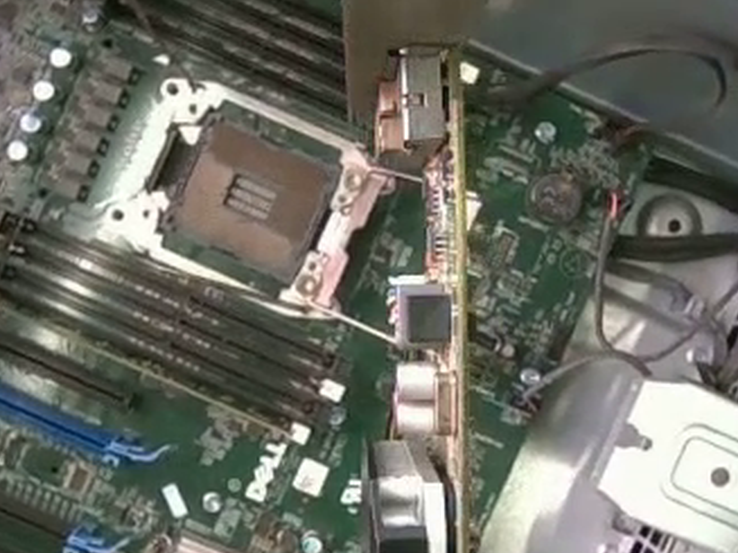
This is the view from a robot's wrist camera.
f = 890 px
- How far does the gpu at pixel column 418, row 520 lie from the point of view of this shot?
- 134 mm
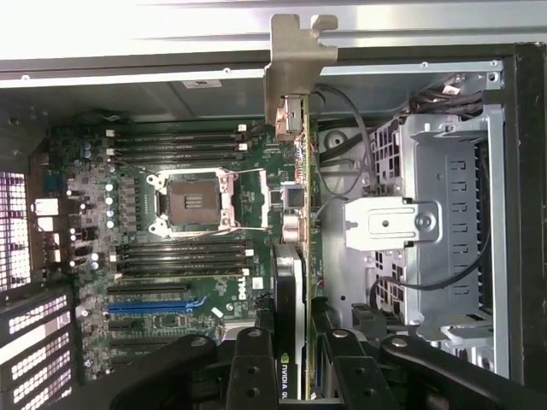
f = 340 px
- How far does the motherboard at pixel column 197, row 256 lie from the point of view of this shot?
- 379 mm
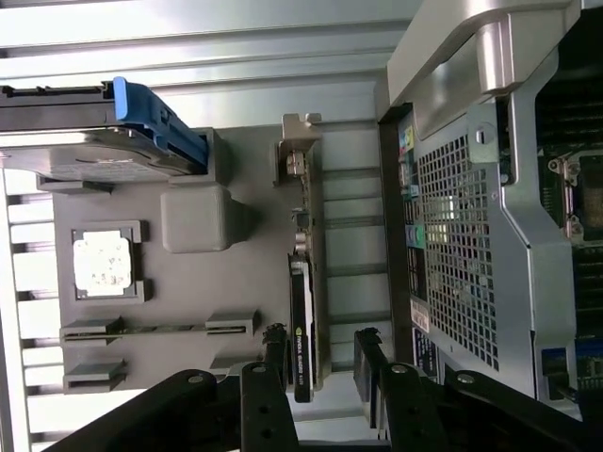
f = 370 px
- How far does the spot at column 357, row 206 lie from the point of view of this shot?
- 305 mm
